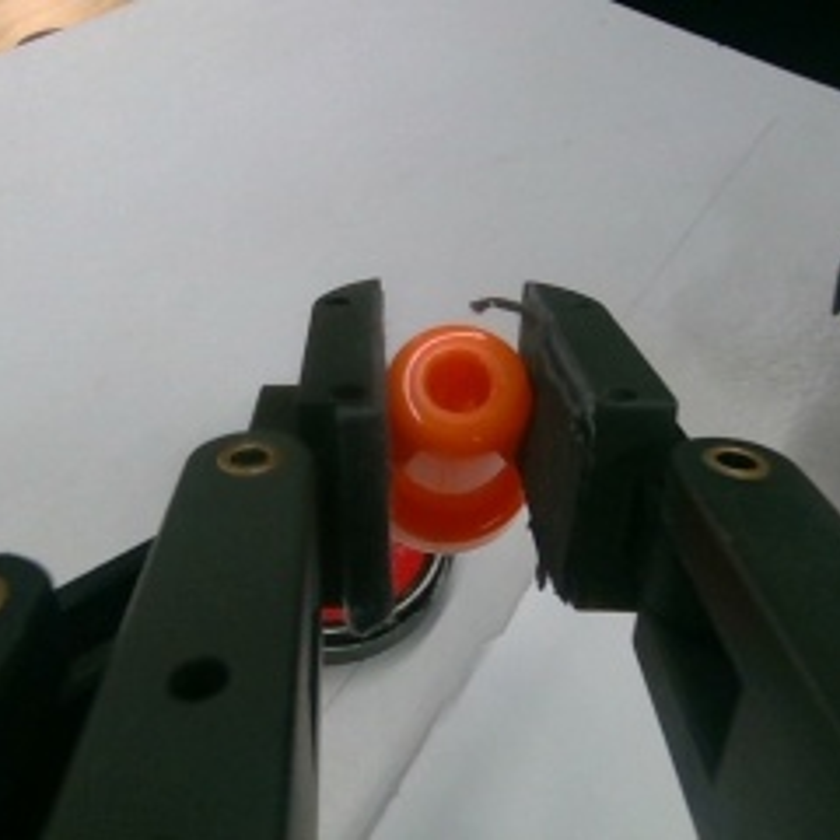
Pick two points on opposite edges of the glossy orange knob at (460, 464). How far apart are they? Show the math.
True size ≈ 3.1 cm
Edge pixels: (460, 327), (460, 551)
Size in pixels = 551 - 327 = 224 px
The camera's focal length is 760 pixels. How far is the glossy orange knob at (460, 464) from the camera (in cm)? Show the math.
Distance = focal length · true size / size in pixels = 760 · 3.1 / 224 = 10.5 cm
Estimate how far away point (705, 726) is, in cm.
7.0
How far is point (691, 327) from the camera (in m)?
0.28
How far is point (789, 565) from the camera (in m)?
0.06
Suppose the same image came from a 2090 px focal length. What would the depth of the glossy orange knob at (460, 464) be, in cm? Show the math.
Distance = focal length · true size / size in pixels = 2090 · 3.1 / 224 = 28.9 cm
